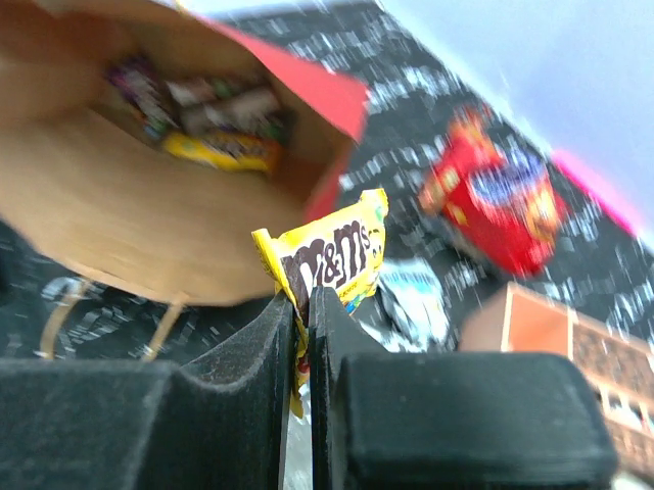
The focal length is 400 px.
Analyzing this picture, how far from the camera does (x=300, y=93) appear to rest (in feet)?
0.811

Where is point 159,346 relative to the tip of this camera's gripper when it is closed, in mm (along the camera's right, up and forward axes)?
(-143, -71, 210)

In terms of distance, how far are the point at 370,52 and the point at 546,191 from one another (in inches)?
16.56

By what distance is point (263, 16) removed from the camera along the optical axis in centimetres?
68.5

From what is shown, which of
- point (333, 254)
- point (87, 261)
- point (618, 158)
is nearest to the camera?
point (333, 254)

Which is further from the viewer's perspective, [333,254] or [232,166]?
[232,166]

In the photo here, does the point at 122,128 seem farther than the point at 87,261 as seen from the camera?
Yes

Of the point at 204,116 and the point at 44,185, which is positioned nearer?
the point at 44,185

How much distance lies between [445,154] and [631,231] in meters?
0.369

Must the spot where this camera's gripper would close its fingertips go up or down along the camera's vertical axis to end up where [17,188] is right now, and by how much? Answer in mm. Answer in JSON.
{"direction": "up", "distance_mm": 64}

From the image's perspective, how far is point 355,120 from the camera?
0.274 m

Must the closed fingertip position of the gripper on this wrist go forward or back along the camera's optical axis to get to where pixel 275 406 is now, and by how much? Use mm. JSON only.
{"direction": "back", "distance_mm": 59}

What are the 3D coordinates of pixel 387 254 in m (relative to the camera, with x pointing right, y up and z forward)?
(0.071, -0.007, 0.474)

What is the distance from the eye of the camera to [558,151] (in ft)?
2.148

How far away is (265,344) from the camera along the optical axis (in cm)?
8.8

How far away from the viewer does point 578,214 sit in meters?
0.592

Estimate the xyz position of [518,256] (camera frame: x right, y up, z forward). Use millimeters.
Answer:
(213, -9, 446)

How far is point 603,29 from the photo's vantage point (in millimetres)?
550

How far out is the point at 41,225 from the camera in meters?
0.314

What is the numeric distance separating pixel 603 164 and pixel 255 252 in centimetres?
55.9

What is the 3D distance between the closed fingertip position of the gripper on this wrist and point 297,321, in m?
0.022

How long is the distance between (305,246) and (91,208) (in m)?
0.304

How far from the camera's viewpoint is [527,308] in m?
0.387

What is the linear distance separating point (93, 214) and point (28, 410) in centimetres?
37.9

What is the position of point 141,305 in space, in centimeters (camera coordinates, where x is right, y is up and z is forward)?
(-17.6, -5.4, 37.8)

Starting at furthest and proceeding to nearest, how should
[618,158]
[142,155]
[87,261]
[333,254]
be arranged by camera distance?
1. [618,158]
2. [142,155]
3. [87,261]
4. [333,254]

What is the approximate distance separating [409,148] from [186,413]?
58.4 centimetres
